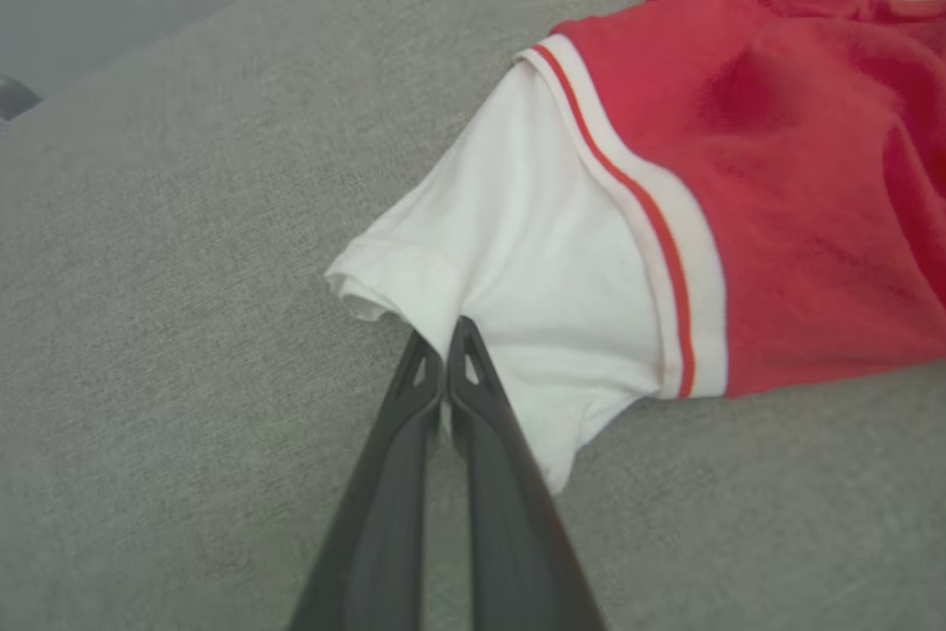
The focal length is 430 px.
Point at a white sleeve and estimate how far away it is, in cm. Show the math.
Position in the image: (502, 246)
Edges: (428, 176), (658, 390)
Size in pixels = sqrt((658 - 428)**2 + (390 - 176)**2) = 314 px
True size ~ 9.6 cm
Distance from the camera = focal length * true size / size in pixels = 430 * 9.6 / 314 = 13.1 cm
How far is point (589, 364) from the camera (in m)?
0.123
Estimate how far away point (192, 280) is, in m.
0.165
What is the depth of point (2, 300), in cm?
17.5
